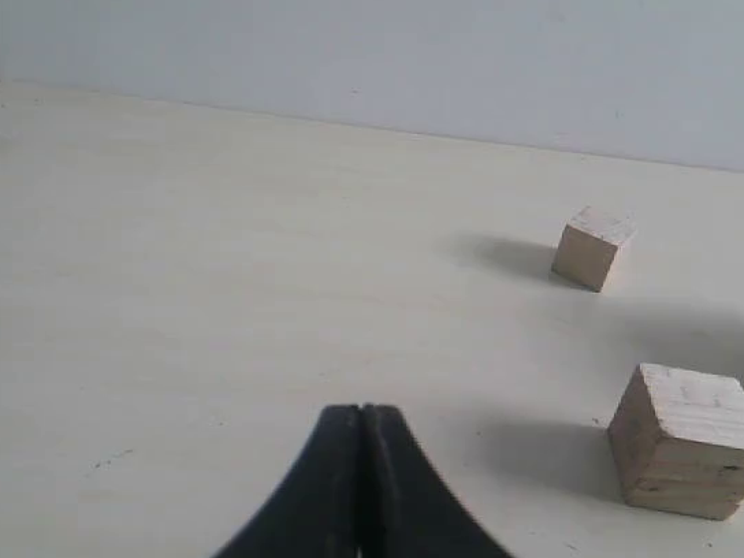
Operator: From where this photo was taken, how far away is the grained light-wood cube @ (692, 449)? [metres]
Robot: 0.304 metres
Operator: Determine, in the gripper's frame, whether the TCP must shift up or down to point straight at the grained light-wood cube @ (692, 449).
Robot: down
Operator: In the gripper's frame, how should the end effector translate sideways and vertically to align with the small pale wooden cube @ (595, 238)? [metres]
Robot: right 0.159 metres and down 0.066 metres
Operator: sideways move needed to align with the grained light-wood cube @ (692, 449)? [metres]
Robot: right 0.147 metres
